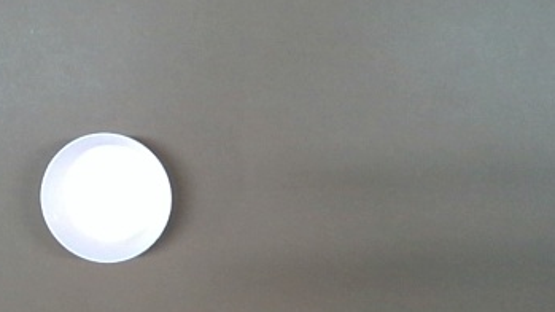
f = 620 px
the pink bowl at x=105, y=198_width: 5.0 inches.
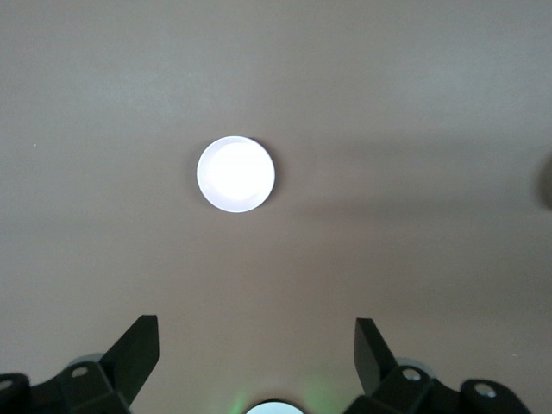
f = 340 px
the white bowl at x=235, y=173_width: 5.0 inches.
